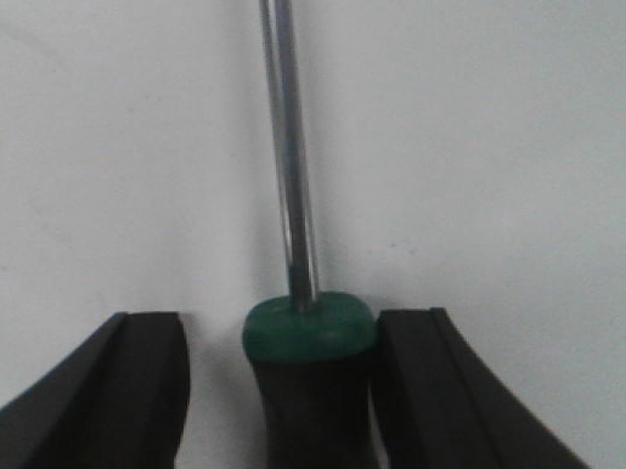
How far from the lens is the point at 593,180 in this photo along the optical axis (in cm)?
13.8

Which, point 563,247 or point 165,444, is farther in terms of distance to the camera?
point 563,247

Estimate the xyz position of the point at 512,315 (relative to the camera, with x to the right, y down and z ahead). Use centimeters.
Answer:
(4.6, 1.9, 14.4)

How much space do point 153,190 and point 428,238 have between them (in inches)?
2.46

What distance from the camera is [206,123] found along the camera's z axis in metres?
0.127

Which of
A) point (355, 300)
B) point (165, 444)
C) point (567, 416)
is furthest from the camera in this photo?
point (567, 416)

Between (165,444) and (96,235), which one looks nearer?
(165,444)

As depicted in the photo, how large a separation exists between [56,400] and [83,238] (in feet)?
0.179

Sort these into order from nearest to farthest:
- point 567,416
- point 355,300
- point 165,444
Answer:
point 165,444 < point 355,300 < point 567,416

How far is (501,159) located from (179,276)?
7.6 centimetres

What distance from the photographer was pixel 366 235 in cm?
13.6

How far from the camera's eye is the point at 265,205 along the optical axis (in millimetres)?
132

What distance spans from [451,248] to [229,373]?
5.8 centimetres

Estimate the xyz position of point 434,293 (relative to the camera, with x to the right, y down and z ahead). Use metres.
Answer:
(0.028, 0.013, 0.141)

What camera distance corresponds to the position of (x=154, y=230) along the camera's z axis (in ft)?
0.430

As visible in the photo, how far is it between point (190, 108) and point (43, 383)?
0.209ft

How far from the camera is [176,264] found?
133 millimetres

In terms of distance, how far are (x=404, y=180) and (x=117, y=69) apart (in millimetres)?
66

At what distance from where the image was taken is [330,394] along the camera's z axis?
10.7 cm

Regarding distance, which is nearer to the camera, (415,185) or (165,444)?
(165,444)

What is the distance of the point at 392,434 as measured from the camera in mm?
97

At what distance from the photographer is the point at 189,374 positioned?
0.384 feet

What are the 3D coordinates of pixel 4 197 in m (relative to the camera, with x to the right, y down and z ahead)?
(-0.066, -0.008, 0.126)
